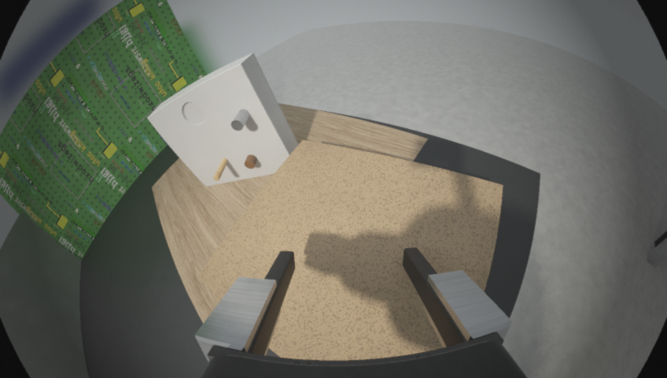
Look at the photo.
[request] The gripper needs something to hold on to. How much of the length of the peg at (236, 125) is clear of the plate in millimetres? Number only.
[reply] 23
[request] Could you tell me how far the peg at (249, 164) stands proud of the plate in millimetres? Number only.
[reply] 12
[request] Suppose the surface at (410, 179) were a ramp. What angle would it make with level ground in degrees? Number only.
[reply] 0
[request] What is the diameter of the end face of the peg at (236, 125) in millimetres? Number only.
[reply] 15
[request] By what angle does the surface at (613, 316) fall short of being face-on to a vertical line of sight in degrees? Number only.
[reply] 0
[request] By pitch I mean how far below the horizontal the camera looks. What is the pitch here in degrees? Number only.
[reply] 48
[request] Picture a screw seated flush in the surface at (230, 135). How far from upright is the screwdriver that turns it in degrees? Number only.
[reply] 90
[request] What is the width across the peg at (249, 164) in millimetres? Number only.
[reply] 16
